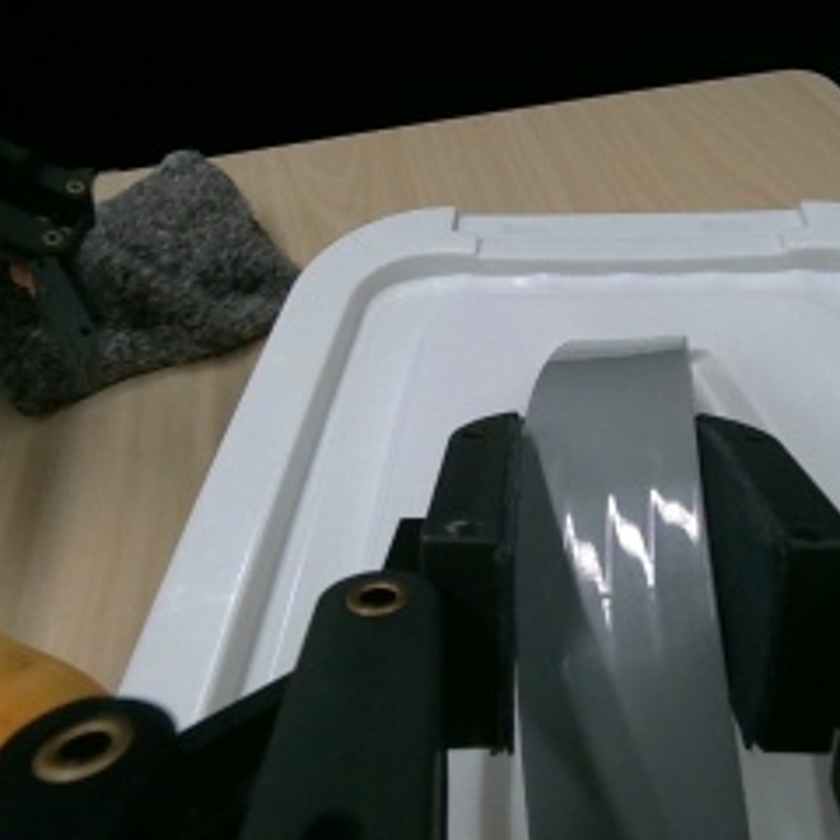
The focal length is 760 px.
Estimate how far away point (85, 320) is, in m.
0.246
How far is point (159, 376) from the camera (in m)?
0.361
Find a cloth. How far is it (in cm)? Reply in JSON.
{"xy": [183, 267], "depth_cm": 37.5}
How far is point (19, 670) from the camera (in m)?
0.180
